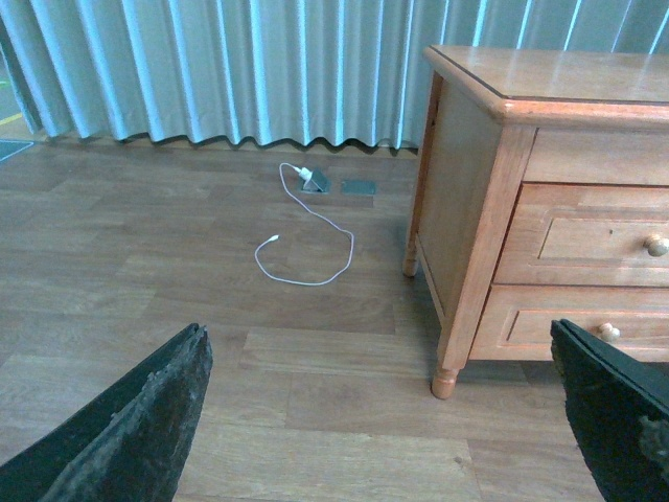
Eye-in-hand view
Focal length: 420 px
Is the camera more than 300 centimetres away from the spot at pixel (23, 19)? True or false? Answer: False.
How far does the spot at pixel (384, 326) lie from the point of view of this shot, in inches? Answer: Looks like 34.4 inches.
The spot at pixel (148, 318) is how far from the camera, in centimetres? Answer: 88.5 centimetres or so.
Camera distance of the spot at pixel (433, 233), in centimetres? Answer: I'd say 77.8 centimetres.
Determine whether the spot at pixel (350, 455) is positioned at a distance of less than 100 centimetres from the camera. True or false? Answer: True.
